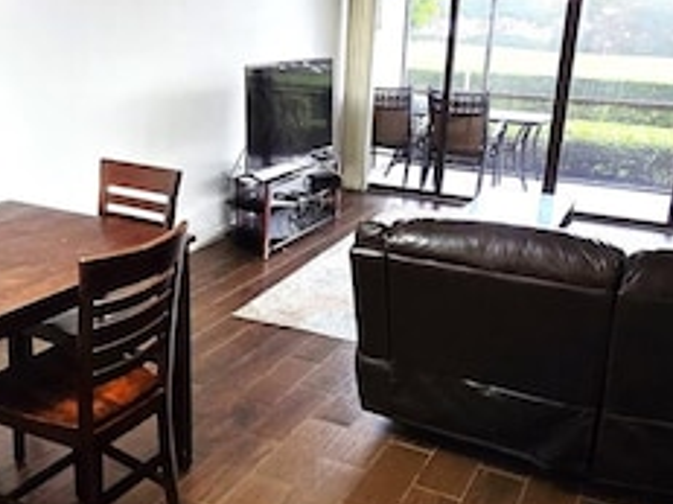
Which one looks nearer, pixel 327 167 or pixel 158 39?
pixel 158 39

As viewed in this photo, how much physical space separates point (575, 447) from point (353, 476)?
28.6 inches

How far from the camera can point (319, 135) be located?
5664 mm

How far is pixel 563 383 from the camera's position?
8.01 ft

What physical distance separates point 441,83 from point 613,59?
135 centimetres

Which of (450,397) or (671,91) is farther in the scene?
(671,91)

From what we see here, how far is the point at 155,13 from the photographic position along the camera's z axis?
4310 millimetres

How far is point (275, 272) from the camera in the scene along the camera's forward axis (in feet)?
15.1

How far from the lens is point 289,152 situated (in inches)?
209

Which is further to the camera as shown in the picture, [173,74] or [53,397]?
[173,74]

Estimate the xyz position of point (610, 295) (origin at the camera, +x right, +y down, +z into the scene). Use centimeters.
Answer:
(78, 13, 226)

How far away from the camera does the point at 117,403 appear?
1.94 meters

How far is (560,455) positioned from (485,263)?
28.5 inches

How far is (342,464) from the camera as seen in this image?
264 centimetres

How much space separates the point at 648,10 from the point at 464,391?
4.27m

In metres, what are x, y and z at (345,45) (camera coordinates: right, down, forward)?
(0.05, -1.77, 6.59)

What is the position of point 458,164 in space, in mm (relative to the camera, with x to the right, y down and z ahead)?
(1072, -780, 6977)

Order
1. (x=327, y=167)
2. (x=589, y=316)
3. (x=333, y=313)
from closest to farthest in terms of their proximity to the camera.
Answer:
(x=589, y=316)
(x=333, y=313)
(x=327, y=167)

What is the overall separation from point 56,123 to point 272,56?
7.58ft

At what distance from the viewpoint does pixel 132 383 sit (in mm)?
2052

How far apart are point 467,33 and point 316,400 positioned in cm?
418

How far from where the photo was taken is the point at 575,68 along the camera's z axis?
233 inches

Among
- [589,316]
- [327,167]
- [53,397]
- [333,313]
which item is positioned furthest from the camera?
[327,167]
